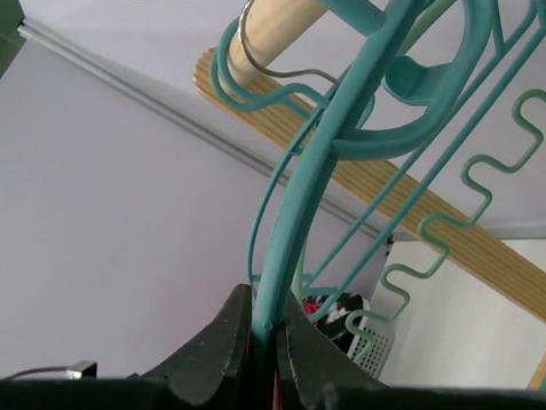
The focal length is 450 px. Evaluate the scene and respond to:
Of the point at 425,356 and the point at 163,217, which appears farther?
the point at 163,217

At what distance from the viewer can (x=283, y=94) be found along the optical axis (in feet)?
1.03

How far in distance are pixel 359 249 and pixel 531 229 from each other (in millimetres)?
459

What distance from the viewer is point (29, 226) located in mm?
899

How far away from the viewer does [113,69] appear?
3.056ft

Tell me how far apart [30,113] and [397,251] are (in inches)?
33.38

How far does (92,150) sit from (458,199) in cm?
72.9

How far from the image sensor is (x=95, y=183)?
0.94 meters

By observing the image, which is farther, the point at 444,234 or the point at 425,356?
the point at 425,356

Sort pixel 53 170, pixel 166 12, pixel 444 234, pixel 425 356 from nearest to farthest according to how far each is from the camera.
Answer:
1. pixel 444 234
2. pixel 166 12
3. pixel 425 356
4. pixel 53 170

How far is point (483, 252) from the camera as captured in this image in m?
0.48

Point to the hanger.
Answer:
(311, 184)

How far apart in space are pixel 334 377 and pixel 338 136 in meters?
0.05

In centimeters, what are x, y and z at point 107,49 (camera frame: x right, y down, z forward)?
(-31.3, -29.2, 85.7)

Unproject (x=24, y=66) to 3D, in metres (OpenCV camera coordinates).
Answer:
(-0.499, -0.276, 0.909)

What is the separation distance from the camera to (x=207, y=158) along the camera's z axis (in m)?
1.02

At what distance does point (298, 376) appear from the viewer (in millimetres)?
74

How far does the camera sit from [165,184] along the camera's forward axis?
38.90 inches
